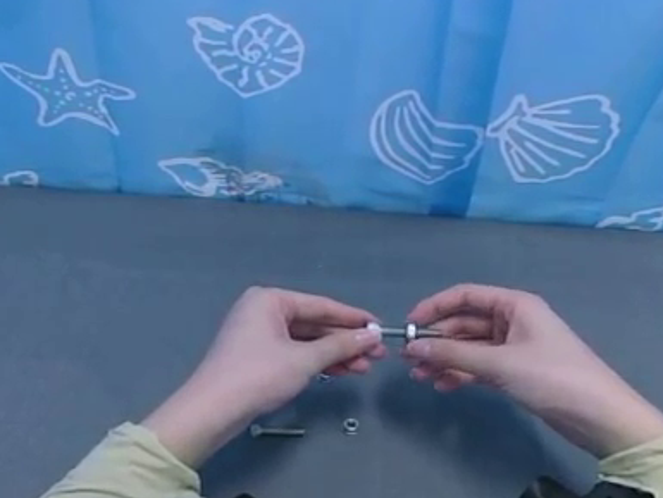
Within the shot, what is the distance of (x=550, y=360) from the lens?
462 mm

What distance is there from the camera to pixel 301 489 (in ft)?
1.71

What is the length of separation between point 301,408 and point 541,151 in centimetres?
28.8

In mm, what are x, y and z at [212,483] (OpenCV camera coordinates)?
(-77, 168, 520)

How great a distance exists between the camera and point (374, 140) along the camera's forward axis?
25.91 inches

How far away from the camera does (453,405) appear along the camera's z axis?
0.58m

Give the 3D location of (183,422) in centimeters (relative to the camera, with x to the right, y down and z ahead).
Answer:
(-7.8, 10.1, 42.3)

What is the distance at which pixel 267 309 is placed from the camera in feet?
1.56

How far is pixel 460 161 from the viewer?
2.172ft

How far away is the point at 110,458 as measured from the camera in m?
0.42

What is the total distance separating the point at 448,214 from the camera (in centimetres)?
72.2

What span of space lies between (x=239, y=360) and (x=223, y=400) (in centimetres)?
2.6

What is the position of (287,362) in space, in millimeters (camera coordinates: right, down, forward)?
(-25, 71, 459)

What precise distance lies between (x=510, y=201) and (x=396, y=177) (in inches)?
4.08

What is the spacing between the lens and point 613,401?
17.46 inches
